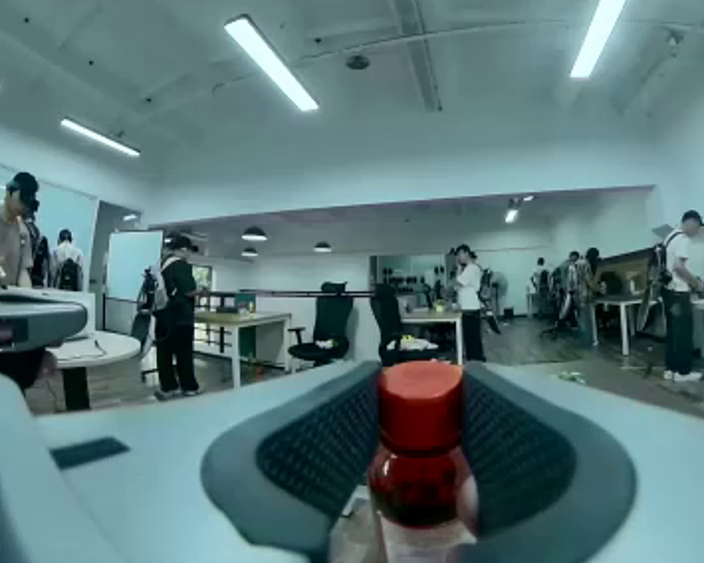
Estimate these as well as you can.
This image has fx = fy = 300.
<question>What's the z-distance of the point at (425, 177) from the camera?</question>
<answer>Roughly 344.3 centimetres.</answer>
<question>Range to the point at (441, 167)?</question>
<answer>It's 336.5 centimetres away.</answer>
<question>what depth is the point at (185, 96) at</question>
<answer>Estimated at 369.6 centimetres.</answer>
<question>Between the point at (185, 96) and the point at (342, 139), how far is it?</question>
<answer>~239.9 centimetres</answer>
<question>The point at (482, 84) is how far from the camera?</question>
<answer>283.2 centimetres.</answer>
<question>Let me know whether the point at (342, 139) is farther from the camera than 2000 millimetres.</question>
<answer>Yes.</answer>
